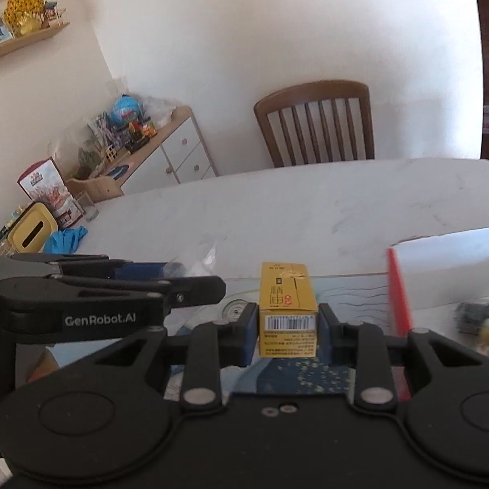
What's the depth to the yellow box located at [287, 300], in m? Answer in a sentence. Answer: Looking through the camera, the yellow box located at [287, 300] is about 0.138 m away.
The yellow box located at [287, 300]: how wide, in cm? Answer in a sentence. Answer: The breadth of the yellow box located at [287, 300] is about 2.6 cm.
